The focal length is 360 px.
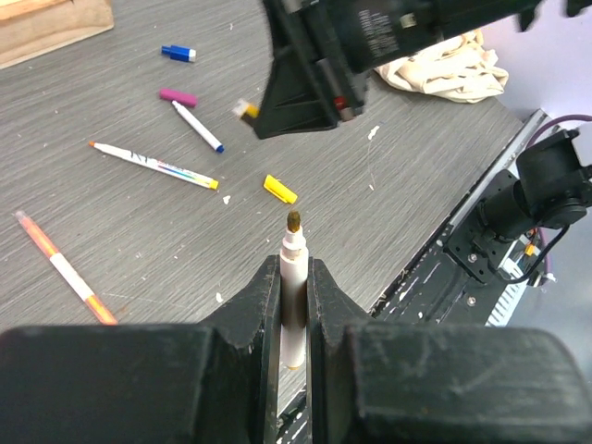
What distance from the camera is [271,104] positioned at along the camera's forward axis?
28.0cm

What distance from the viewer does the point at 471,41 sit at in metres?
0.630

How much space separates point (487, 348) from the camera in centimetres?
3.4

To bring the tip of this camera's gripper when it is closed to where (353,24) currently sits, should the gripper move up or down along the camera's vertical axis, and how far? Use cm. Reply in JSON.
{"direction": "up", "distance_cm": 13.6}

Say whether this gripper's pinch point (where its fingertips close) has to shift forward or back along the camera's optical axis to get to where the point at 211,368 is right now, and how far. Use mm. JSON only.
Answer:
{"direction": "back", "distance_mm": 108}

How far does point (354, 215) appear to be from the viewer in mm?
436

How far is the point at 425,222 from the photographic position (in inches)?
18.35

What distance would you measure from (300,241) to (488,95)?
63.3cm

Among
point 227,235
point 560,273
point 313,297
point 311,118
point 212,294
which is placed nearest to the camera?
point 313,297

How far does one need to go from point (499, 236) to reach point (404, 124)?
20.3 centimetres

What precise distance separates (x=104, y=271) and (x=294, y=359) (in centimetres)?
25.1

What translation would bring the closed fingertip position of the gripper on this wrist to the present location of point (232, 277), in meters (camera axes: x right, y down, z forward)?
(-0.061, 0.036, 0.210)

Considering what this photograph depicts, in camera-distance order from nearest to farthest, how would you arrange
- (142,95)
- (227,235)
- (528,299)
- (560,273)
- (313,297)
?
(313,297), (227,235), (142,95), (528,299), (560,273)

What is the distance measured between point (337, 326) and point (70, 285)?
0.311m

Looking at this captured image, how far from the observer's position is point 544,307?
0.466 metres

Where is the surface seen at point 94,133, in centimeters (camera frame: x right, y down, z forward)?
(-21.1, -9.4, 37.6)

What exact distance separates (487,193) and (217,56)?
0.414 metres

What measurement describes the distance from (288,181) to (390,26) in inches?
9.25

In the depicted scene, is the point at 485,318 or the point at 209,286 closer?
the point at 209,286

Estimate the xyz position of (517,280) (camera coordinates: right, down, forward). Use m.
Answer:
(0.282, 0.073, 0.457)

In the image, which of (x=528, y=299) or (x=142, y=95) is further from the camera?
(x=528, y=299)

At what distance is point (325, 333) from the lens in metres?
0.073

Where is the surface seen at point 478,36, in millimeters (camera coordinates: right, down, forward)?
(328, -336, 644)

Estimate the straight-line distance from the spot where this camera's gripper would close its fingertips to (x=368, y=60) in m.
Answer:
0.152

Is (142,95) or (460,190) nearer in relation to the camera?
(142,95)

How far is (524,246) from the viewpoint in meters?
0.502

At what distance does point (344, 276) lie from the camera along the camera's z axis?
1.306ft
